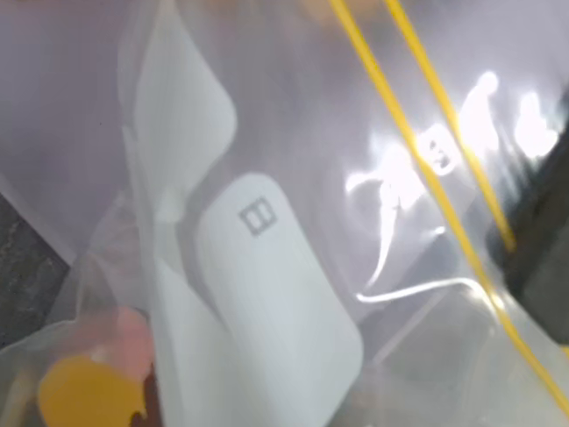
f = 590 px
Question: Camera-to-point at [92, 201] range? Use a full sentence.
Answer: Looking through the camera, the point at [92, 201] is about 7.0 inches away.

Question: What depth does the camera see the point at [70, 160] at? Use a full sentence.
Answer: The camera is separated from the point at [70, 160] by 7.0 inches.

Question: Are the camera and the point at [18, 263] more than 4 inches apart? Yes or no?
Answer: yes

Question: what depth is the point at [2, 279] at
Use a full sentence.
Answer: The distance from the camera to the point at [2, 279] is 7.0 inches.

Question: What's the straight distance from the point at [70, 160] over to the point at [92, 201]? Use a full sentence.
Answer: The distance separating the point at [70, 160] and the point at [92, 201] is roughly 0.5 inches.

